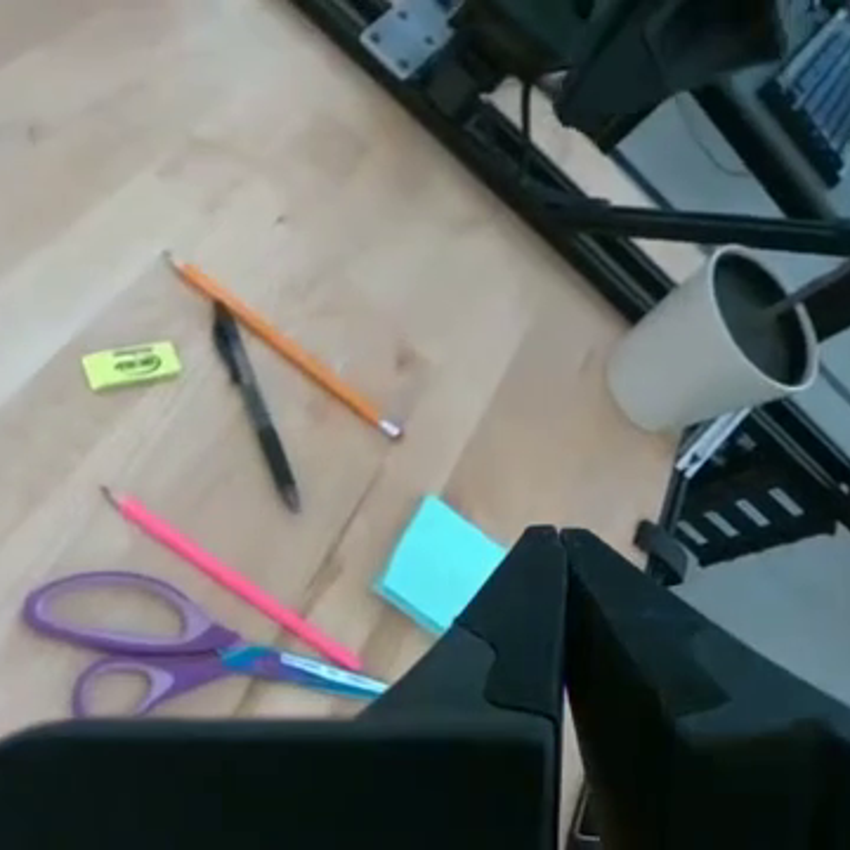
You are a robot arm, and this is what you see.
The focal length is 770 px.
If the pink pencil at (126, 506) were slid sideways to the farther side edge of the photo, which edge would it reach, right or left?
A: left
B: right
B
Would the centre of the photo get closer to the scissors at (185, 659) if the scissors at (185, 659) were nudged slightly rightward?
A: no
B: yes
B
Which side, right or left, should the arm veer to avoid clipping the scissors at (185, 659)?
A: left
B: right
B
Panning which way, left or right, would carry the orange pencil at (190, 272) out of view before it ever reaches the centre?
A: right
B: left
A
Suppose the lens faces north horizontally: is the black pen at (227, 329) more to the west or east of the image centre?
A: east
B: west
B
